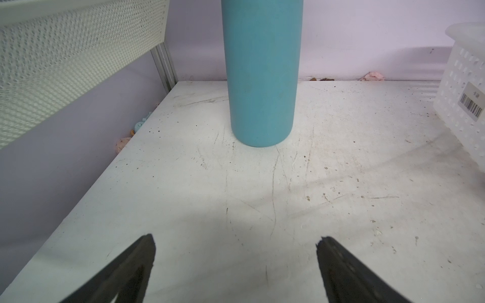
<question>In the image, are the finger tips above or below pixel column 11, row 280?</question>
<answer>above</answer>
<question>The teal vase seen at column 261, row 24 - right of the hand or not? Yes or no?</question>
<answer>yes</answer>
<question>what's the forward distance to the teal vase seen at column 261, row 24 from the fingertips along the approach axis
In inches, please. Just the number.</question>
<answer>5.0</answer>
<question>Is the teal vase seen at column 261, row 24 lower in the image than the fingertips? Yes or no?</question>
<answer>no</answer>
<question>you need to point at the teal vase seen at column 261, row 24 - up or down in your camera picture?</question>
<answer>up</answer>
